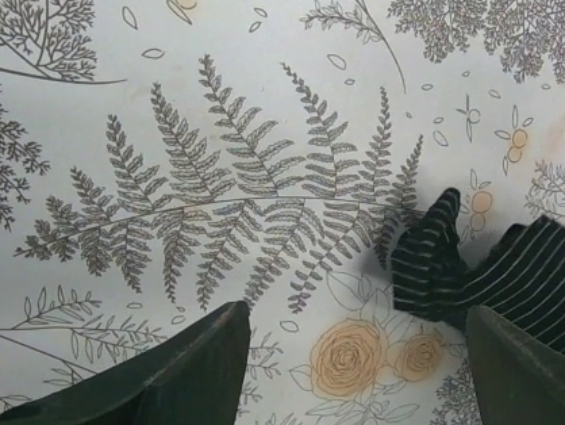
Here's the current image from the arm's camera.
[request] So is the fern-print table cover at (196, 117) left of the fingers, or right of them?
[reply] left
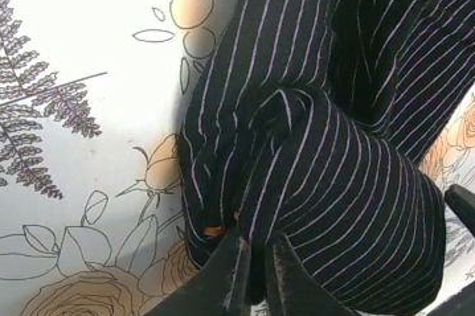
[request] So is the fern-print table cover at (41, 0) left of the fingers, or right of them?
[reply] left
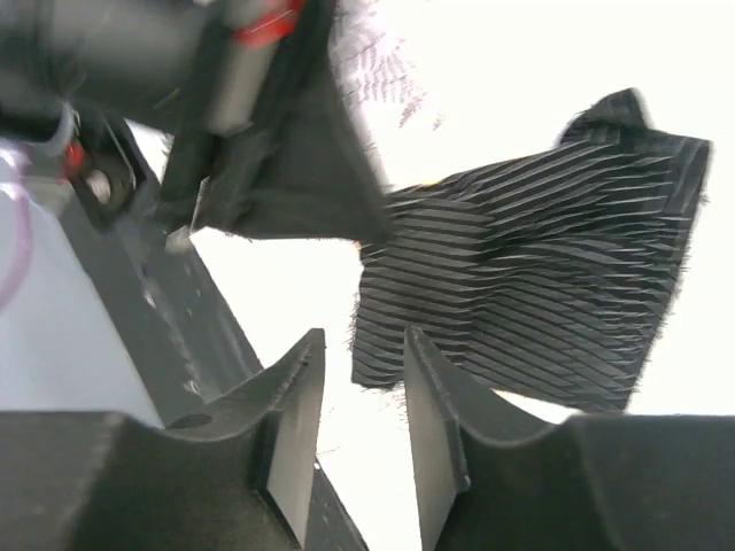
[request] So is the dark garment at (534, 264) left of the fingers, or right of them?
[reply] right
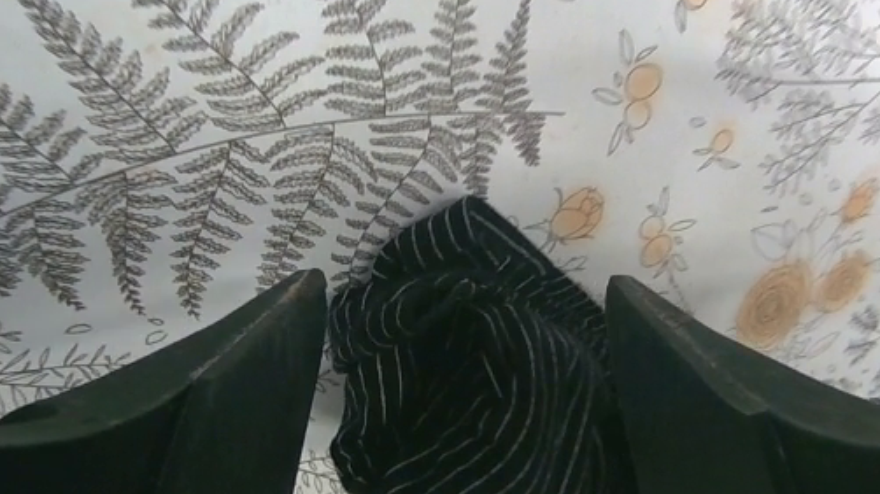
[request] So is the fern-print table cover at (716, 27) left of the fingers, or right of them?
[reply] right
